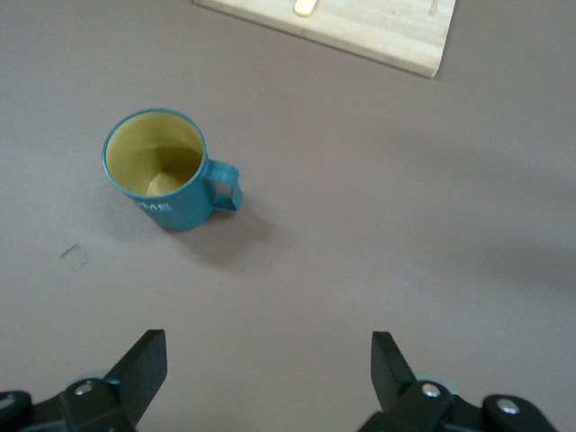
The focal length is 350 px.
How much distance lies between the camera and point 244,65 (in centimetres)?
43.5

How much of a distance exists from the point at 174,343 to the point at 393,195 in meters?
0.27

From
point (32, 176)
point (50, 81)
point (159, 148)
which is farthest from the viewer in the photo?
point (50, 81)

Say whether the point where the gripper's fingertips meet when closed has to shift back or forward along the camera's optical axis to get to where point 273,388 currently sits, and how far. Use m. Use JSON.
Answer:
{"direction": "forward", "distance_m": 0.153}

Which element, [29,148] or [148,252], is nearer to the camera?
[148,252]

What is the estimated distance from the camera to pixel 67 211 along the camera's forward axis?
360 mm

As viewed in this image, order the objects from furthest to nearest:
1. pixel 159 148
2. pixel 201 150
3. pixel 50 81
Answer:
pixel 50 81 > pixel 159 148 > pixel 201 150

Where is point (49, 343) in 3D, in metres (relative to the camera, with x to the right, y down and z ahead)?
(-0.221, 0.114, 0.318)

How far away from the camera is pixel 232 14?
1.498 feet

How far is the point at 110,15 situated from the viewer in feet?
1.47

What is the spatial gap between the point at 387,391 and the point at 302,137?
0.32 m

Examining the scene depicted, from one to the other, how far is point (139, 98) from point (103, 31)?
4.59 inches

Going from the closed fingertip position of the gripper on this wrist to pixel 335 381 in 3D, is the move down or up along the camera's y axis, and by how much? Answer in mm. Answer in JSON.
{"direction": "down", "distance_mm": 88}

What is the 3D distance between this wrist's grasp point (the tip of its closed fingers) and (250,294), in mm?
182

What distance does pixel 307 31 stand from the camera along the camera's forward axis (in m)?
0.44

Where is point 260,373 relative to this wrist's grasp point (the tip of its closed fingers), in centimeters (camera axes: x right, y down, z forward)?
(-1.8, 7.9, 15.7)

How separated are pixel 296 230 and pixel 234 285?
3.35 inches

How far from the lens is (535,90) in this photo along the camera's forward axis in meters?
0.45

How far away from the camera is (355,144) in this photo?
408 mm

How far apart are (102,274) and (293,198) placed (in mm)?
208

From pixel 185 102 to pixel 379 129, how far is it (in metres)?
0.23

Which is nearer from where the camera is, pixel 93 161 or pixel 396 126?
pixel 93 161

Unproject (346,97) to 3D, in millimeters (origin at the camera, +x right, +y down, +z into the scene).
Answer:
(69, -150, 429)

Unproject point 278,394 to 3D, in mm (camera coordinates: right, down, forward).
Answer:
(-11, 159, 316)

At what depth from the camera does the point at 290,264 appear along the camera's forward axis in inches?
14.04

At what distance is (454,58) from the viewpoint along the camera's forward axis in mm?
460
